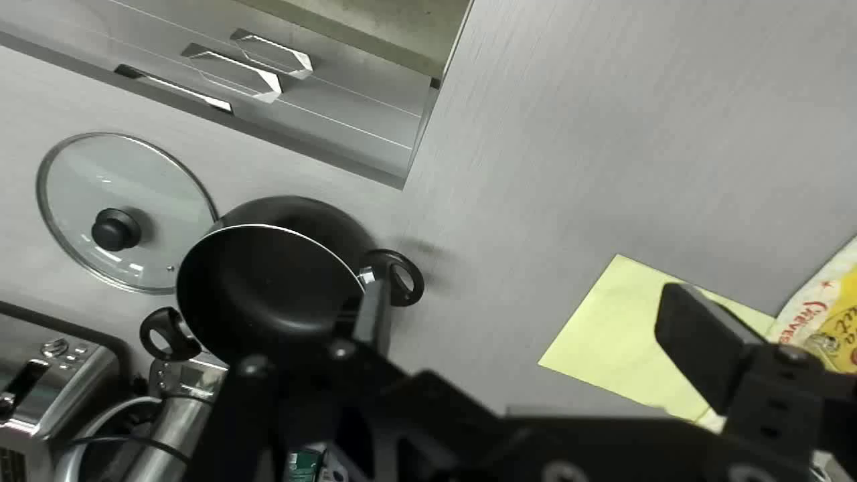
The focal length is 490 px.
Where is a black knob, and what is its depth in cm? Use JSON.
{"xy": [117, 233], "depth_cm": 62.8}
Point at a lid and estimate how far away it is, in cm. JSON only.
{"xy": [126, 208], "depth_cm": 66.2}
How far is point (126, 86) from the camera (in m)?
0.58
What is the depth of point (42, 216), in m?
0.68
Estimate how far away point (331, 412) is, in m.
0.11
